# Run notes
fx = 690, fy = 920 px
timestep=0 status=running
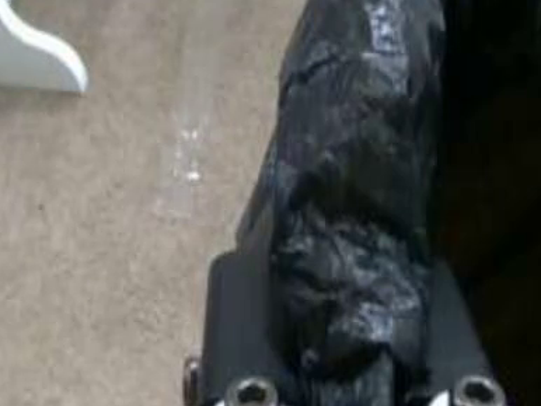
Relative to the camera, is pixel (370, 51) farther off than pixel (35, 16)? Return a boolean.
false
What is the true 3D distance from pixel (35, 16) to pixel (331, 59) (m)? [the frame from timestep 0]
0.912m
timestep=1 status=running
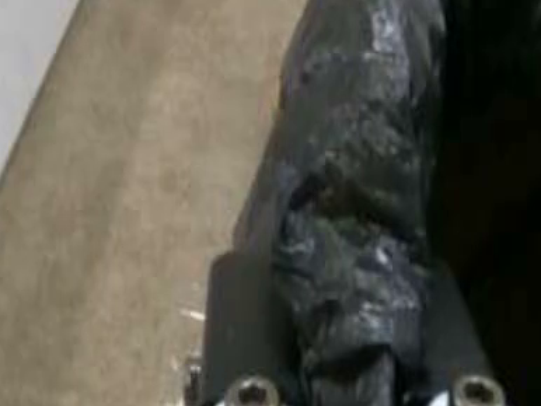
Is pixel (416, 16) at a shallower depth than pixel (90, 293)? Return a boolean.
true
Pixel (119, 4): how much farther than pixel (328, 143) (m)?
0.831m
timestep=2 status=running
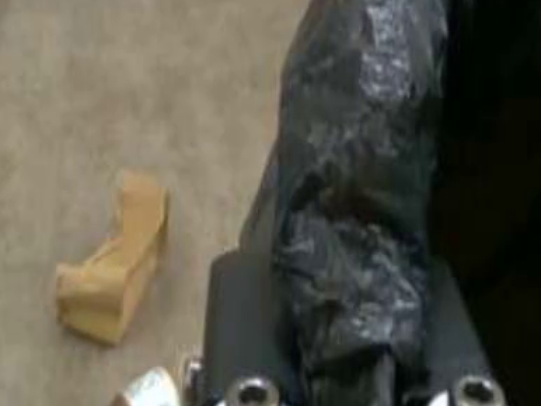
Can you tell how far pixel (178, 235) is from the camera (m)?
0.886m
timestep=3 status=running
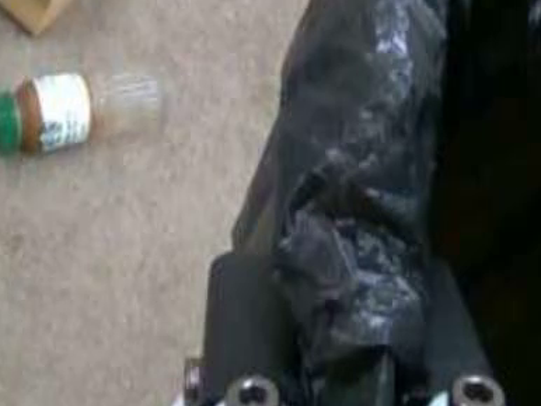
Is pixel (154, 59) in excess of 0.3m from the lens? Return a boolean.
true
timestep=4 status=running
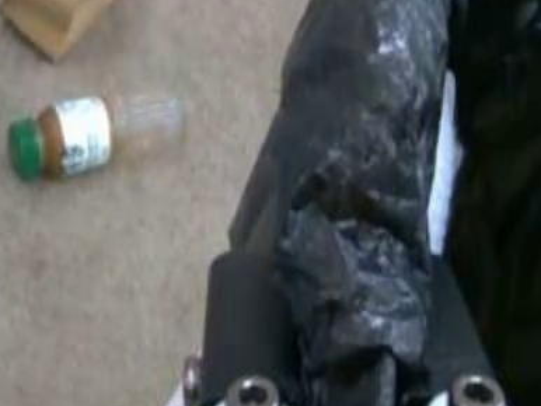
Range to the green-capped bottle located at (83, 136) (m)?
0.640m
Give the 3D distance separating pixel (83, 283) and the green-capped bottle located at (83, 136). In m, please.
0.105m
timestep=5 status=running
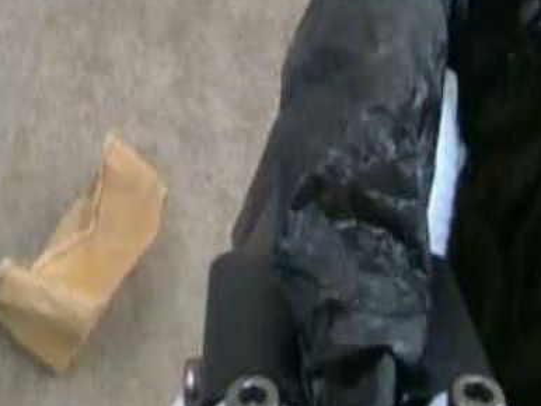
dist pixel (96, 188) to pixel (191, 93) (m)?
0.215m
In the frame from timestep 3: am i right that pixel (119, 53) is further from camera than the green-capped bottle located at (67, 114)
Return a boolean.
true
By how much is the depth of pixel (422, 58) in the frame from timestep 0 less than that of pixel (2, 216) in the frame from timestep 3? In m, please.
0.495m
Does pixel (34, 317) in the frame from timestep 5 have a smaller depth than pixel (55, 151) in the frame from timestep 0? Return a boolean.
true
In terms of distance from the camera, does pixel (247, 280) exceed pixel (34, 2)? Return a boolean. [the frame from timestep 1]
false
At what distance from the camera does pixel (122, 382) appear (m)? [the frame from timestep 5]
0.586m
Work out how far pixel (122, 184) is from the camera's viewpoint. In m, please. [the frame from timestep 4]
0.687m
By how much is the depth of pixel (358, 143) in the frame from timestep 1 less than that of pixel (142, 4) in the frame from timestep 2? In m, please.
1.178m
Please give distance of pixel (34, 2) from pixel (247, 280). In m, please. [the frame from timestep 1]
0.742m
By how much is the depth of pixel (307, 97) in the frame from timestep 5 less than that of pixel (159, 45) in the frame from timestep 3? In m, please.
0.677m
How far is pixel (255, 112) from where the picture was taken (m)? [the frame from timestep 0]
0.840m
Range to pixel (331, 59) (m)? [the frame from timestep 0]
0.114m
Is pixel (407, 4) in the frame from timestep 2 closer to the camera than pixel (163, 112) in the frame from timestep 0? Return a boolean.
true
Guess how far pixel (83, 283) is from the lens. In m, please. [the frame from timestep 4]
0.614m
